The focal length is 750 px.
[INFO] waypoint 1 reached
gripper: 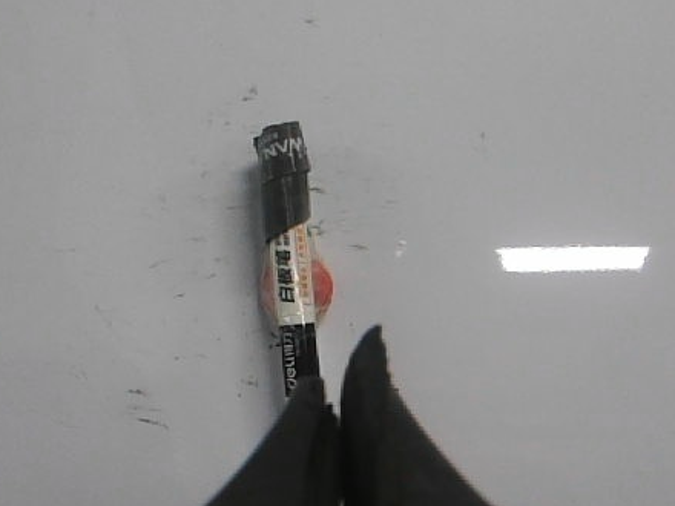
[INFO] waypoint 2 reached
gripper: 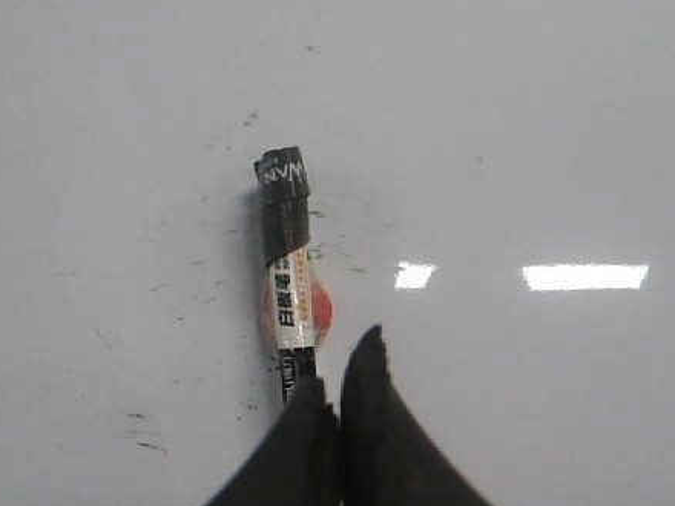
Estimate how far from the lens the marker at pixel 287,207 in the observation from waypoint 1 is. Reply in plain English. The camera sees the marker at pixel 287,207 in the observation from waypoint 1 at a depth of 11.9 inches.
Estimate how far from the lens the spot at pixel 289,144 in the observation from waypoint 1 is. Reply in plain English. The range from the camera to the spot at pixel 289,144 in the observation from waypoint 1 is 12.0 inches.
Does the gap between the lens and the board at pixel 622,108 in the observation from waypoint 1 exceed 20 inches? no
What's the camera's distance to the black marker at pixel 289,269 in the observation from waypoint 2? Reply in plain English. The black marker at pixel 289,269 in the observation from waypoint 2 lies at roughly 12.0 inches from the camera.
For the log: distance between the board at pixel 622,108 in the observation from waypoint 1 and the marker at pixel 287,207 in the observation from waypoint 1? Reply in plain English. Straight-line distance, the board at pixel 622,108 in the observation from waypoint 1 to the marker at pixel 287,207 in the observation from waypoint 1: 6.1 inches.
